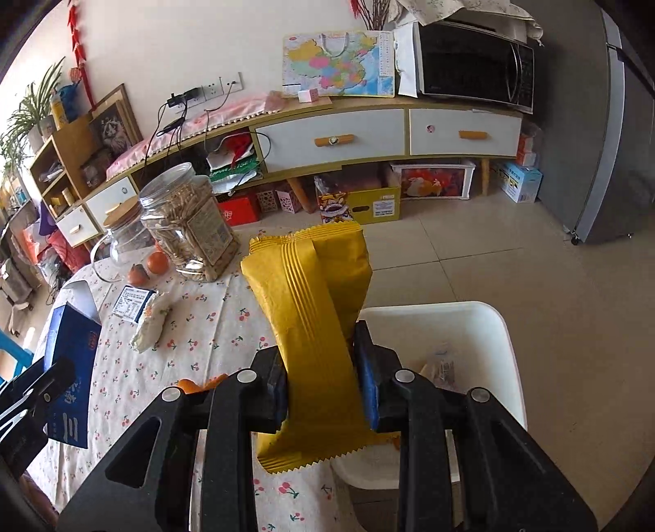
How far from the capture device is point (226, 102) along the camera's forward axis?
76.2cm

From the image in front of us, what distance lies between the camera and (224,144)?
0.78 m

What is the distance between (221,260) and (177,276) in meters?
0.09

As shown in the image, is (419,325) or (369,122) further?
(369,122)

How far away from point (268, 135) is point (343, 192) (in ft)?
1.00

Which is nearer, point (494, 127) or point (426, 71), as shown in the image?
point (426, 71)

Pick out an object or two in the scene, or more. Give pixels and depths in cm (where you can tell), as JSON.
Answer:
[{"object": "yellow snack wrapper", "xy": [310, 295], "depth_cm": 9.6}, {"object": "white trash bin", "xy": [483, 327], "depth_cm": 29.7}, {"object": "microwave", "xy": [475, 66]}, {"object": "long cabinet", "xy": [368, 135], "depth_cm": 71.3}, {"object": "crumpled white wrapper", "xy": [150, 323], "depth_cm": 26.2}]

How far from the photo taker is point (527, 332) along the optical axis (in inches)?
19.15

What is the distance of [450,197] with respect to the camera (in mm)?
907

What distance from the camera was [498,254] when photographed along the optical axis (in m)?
0.68

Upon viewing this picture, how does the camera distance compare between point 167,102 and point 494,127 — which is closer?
point 494,127

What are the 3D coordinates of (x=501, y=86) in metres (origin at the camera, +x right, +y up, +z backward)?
(0.562, 0.585, -0.505)

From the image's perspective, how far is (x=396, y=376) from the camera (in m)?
0.08

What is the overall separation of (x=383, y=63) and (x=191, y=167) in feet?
2.61

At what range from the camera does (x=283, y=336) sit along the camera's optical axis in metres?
0.09

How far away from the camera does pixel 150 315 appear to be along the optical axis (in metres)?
0.27

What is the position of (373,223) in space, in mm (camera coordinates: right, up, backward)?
(160, 151, -858)

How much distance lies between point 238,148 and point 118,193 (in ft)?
1.87
